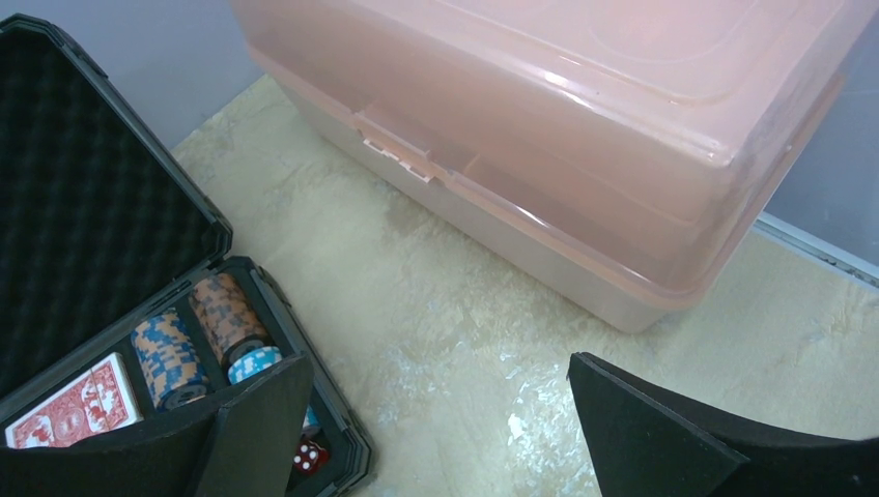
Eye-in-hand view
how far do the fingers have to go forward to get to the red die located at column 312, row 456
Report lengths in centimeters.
4.8 centimeters along the approach axis.
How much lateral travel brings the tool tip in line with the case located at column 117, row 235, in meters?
0.267 meters to the left, more or less.
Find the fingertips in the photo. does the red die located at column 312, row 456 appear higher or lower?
In the photo, the red die located at column 312, row 456 appears lower than the fingertips.
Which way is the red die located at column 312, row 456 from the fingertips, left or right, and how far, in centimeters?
Estimate: 8.7 centimeters to the left.
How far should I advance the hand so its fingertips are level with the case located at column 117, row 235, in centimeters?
Close to 20.1 centimeters.
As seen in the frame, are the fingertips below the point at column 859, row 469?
No.
